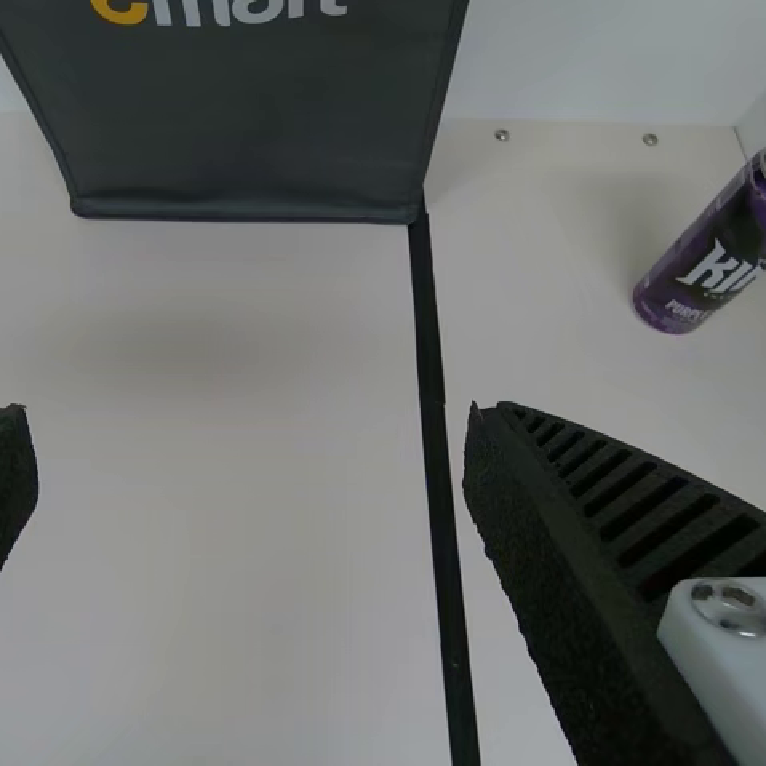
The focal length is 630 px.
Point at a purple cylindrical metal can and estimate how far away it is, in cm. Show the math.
Pixel: (754, 223)
Opposite edges: (705, 210), (764, 269)
Size in the image = sqrt((764 - 705)^2 + (269 - 210)^2) = 83 px
Actual size ≈ 5.4 cm
Distance from the camera = focal length * actual size / size in the image = 630 * 5.4 / 83 = 41.0 cm
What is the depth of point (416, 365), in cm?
48.4
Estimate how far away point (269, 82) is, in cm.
42.0
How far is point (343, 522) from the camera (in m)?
0.433
